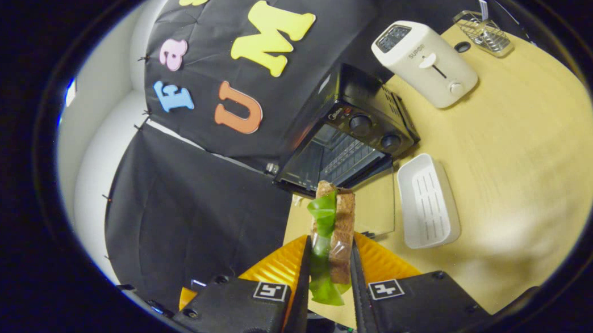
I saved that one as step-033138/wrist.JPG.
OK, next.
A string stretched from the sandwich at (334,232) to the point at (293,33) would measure 73.8cm.
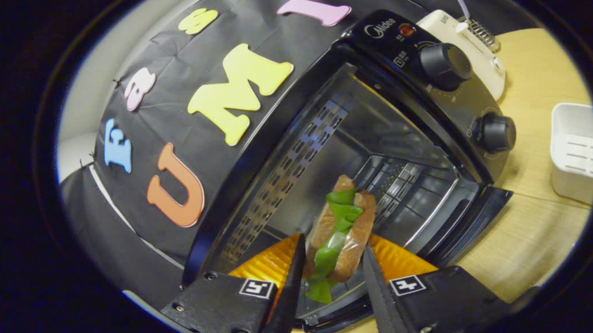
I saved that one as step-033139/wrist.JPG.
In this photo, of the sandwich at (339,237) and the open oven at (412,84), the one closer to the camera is the open oven.
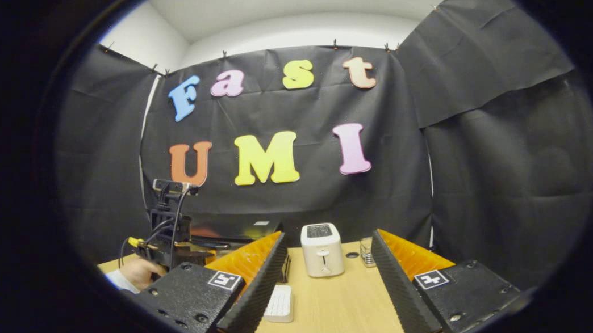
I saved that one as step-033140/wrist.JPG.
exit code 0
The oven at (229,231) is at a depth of 56.5cm.
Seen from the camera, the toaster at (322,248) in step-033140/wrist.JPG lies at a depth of 49.6cm.
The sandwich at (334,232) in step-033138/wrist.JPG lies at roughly 11.6cm from the camera.
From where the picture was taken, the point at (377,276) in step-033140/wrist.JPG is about 44.0cm away.
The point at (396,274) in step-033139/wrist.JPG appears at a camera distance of 6.7cm.
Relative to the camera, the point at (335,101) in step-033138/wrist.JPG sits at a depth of 25.9cm.
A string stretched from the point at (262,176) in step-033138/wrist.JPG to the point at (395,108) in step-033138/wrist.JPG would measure 93.2cm.
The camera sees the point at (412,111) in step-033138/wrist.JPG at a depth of 35.6cm.
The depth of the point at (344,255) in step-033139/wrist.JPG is 10.0cm.
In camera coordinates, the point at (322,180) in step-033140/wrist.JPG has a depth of 93.0cm.
